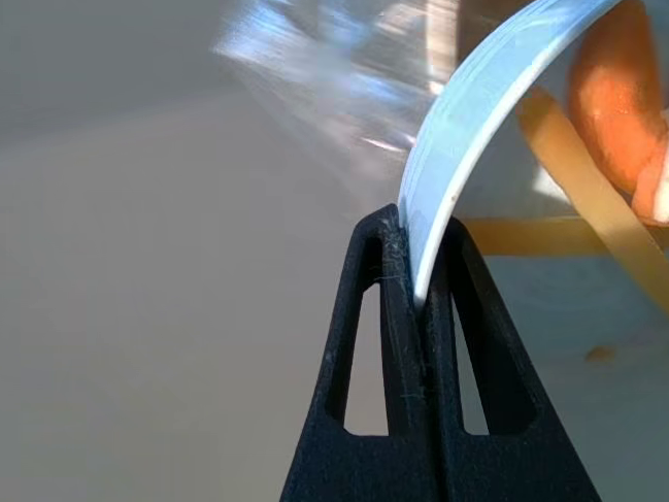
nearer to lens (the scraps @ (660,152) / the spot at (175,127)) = The scraps @ (660,152).
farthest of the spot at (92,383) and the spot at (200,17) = The spot at (200,17).
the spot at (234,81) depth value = 37.4 centimetres.
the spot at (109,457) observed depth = 24.4 centimetres.
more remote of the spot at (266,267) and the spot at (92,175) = The spot at (266,267).
